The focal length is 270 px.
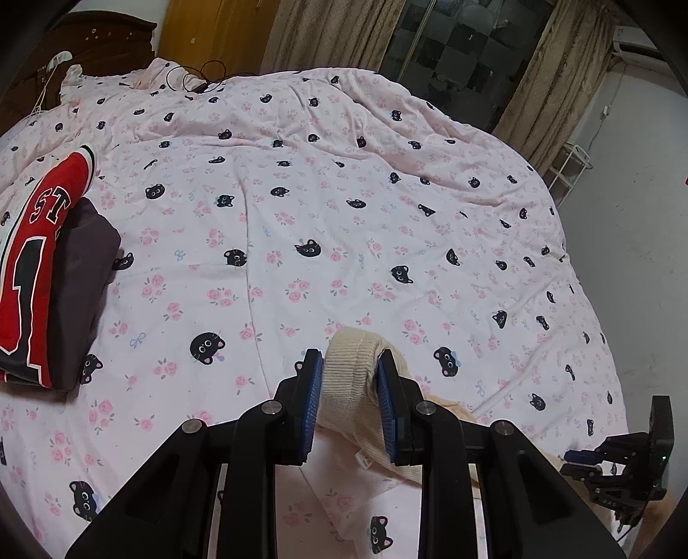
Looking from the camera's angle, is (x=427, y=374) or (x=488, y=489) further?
(x=427, y=374)

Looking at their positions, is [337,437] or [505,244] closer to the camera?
[337,437]

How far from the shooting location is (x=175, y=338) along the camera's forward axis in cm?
19.6

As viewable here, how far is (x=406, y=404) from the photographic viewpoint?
0.257ft

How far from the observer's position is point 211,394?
178mm

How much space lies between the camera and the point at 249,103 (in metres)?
0.514

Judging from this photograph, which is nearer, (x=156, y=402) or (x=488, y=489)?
(x=488, y=489)

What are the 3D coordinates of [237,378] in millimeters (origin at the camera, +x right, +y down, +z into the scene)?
(-87, 71, 194)

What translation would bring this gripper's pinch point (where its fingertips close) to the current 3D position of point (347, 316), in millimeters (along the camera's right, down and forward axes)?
(3, -9, 140)

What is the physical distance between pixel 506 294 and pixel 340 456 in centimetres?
36.2

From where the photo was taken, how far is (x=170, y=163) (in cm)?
38.5

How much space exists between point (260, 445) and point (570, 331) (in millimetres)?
574

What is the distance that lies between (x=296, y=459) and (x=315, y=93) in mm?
773

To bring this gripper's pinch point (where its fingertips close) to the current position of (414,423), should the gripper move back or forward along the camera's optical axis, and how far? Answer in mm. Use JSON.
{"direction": "back", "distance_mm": 59}

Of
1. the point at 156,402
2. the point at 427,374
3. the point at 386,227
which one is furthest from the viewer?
the point at 386,227

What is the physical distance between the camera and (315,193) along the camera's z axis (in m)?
0.411

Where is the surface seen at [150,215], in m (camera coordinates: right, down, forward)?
(-0.269, -0.104, 0.284)

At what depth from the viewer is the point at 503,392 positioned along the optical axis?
0.839 ft

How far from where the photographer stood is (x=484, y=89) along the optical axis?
54.82 inches

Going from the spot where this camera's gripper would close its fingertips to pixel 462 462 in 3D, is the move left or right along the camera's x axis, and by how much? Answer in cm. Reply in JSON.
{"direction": "right", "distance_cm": 2.9}

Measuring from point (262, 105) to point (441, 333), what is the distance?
0.650 metres

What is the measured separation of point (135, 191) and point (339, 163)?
41.2cm

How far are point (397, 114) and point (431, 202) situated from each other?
291 mm

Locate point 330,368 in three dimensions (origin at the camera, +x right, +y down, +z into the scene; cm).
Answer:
(-0.7, 3.6, 12.0)

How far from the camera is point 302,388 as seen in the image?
0.087 m

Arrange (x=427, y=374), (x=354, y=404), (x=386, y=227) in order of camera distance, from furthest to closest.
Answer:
(x=386, y=227) > (x=427, y=374) > (x=354, y=404)

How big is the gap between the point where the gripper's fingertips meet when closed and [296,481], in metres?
0.110
